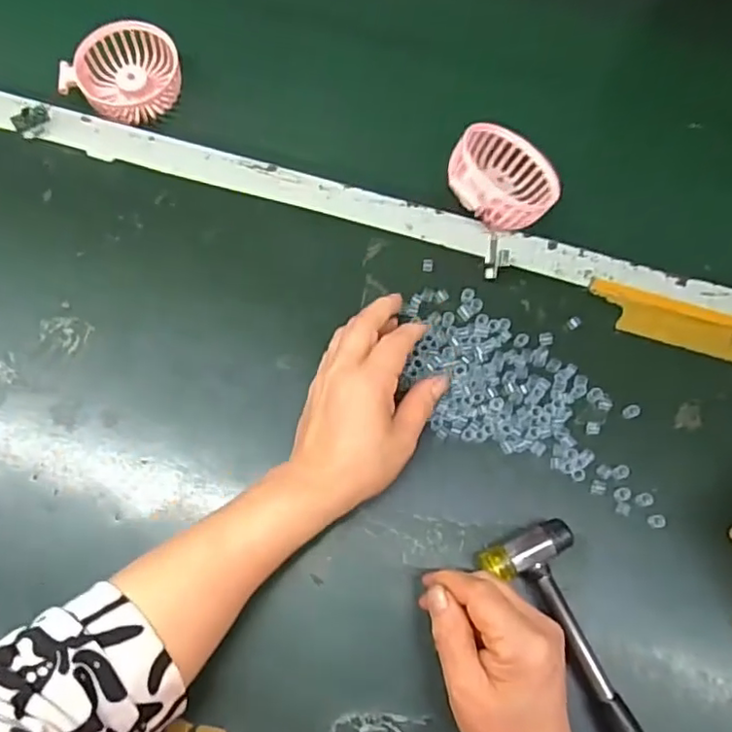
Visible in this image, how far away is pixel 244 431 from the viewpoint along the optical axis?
431mm

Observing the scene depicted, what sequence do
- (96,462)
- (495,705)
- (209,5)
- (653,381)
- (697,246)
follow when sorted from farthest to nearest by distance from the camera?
1. (697,246)
2. (209,5)
3. (653,381)
4. (96,462)
5. (495,705)

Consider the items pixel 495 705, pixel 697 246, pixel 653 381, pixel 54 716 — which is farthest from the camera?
pixel 697 246

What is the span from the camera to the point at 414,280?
1.546ft

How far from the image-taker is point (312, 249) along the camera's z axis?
474 millimetres

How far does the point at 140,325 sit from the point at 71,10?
0.469 meters

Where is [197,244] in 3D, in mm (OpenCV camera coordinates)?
(-135, -95, 475)

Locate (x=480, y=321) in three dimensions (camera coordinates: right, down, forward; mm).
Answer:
(85, -32, 462)

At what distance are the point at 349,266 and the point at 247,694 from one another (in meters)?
0.319

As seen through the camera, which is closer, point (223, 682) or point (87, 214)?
point (223, 682)

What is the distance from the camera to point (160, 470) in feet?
1.369

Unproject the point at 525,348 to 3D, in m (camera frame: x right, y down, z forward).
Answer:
(0.117, -0.011, 0.457)

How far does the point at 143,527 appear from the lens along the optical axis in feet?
1.318

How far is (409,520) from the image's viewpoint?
16.38 inches

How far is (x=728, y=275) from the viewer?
921 millimetres

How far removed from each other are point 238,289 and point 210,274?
0.026 meters

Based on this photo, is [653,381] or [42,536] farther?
[653,381]

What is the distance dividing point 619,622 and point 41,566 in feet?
1.306

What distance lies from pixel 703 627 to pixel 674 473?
105 mm

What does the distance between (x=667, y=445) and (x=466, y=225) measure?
0.223 m

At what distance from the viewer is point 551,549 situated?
0.394m

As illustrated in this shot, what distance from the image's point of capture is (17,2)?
661 mm

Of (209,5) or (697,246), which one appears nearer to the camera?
(209,5)
